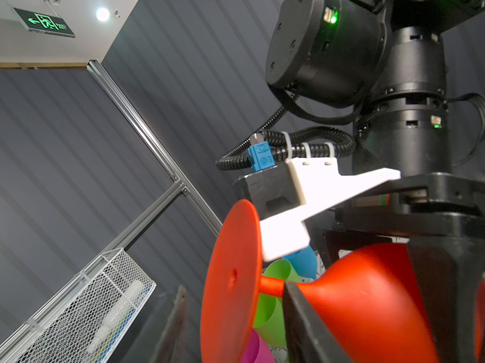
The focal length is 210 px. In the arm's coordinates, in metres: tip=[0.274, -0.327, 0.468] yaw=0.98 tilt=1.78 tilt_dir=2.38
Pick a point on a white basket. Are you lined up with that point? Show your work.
White basket: pixel (82, 337)
Spot straight below the gripper: (234, 299)
Gap right in the image ≈ -0.362 m
Gap up in the image ≈ 0.227 m (as if seen from straight overhead; perspective puts the point's pixel below the landing spot)
Image right, in the arm's axes = (cos(yaw), sin(yaw)) = (cos(0.98), sin(0.98)) = (0.557, 0.830)
Image up, in the arm's axes = (-sin(yaw), cos(yaw)) = (-0.830, 0.557)
Move = gap right * image right + gap up * image up = -0.362 * (0.557, 0.830) + 0.227 * (-0.830, 0.557) = (-0.390, -0.174) m
Target = tip + move = (0.274, -0.327) + (-0.390, -0.174) = (-0.116, -0.501) m
Length of the move = sqrt((-0.390)^2 + (-0.174)^2) = 0.427 m
Lined up (within 0.02 m)? 0.427 >= 0.02, so no
